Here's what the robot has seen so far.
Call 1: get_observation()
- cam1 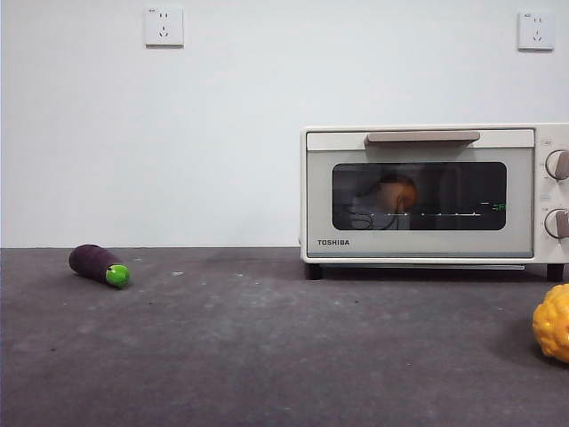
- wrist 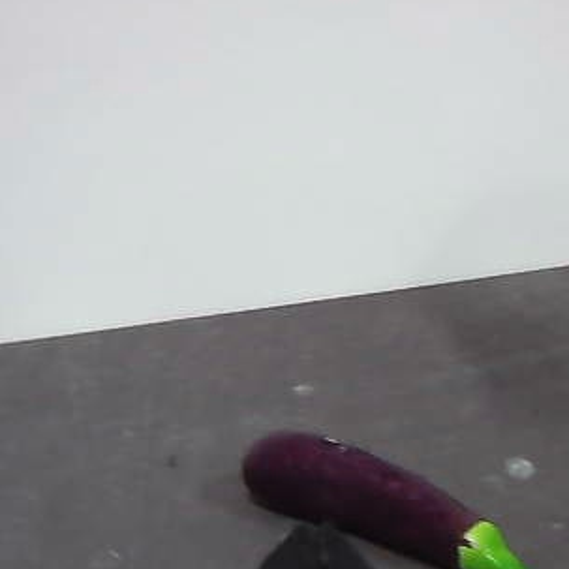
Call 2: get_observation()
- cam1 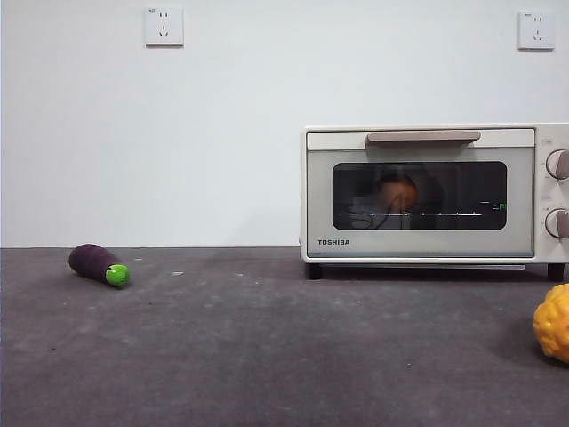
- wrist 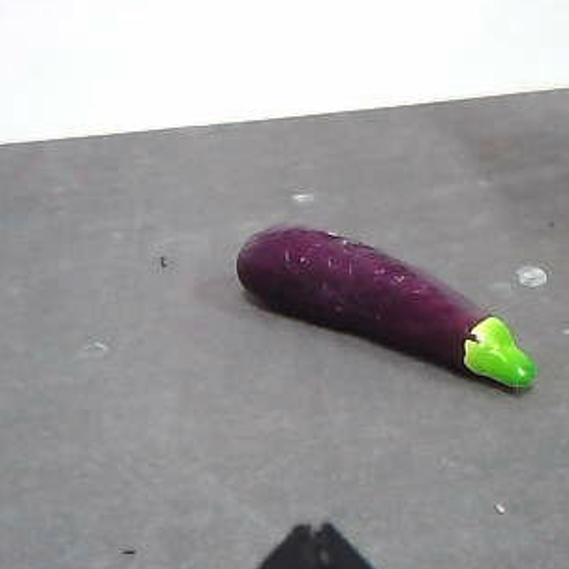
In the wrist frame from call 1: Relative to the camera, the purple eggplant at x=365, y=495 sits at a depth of 42 centimetres.
